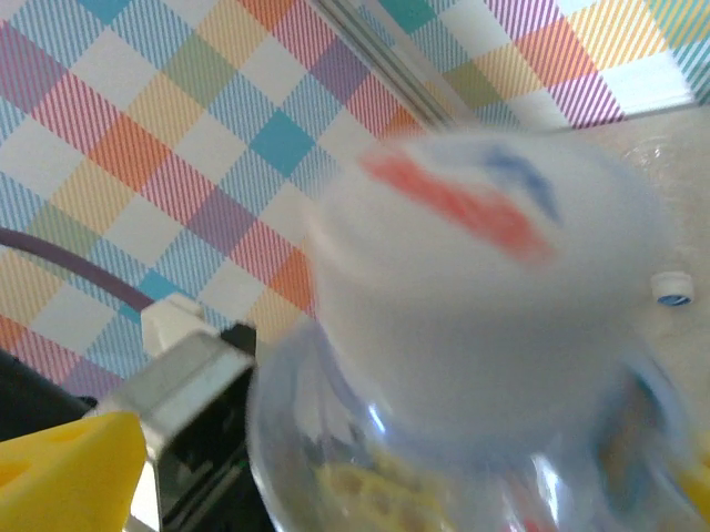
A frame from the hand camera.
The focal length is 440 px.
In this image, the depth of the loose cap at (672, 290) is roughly 37.1 centimeters.
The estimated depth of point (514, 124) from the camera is 75.5 centimeters.
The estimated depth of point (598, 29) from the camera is 51.5 centimeters.
